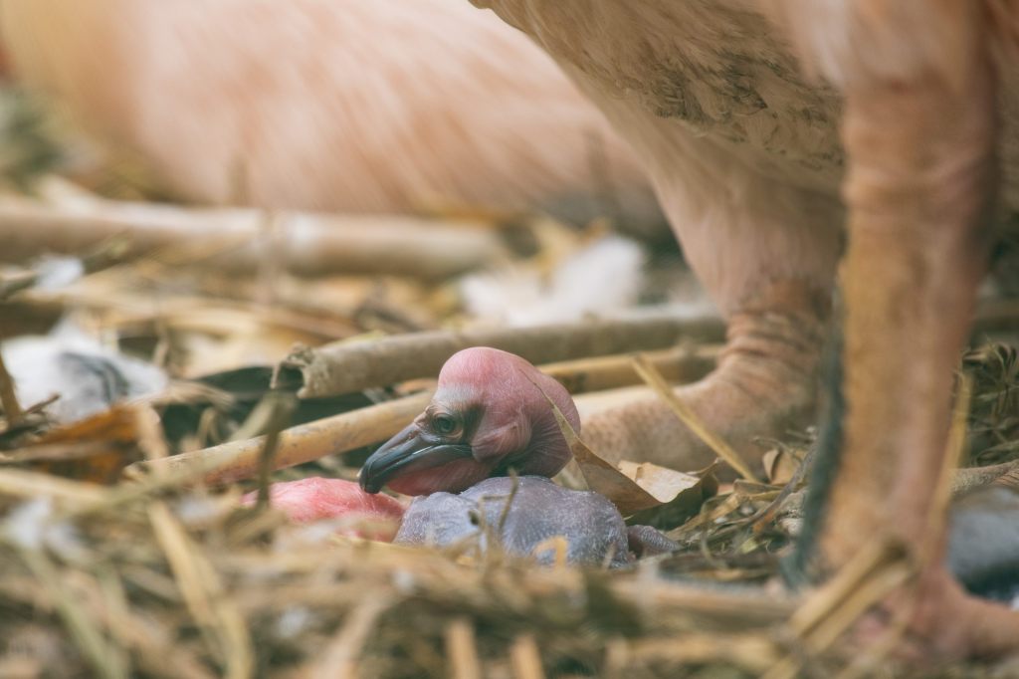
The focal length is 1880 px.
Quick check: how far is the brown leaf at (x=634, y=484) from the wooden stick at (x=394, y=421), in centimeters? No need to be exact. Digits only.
9
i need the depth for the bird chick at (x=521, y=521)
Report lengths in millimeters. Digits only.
475
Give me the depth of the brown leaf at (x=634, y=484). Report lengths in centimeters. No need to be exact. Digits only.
51
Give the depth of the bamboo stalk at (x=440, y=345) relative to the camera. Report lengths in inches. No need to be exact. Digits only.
24
